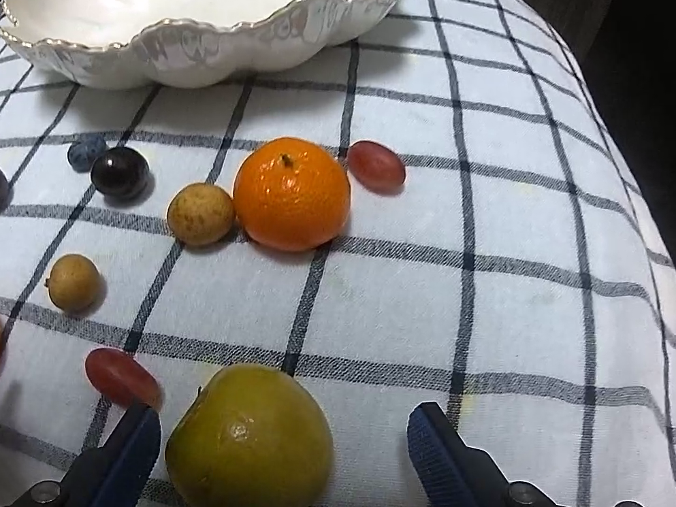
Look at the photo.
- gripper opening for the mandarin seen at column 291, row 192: 0.045 m
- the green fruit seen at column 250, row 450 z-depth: 0.099 m
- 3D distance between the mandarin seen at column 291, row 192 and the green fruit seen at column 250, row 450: 0.091 m
